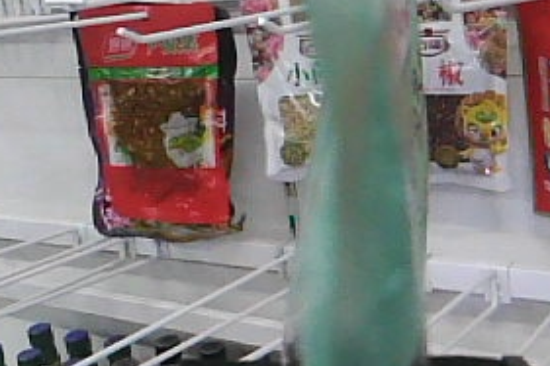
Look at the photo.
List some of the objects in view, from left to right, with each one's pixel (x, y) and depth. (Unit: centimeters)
clear glass bottle: [42, 337]; 123.7 cm
floral food packet: [161, 124]; 95.6 cm

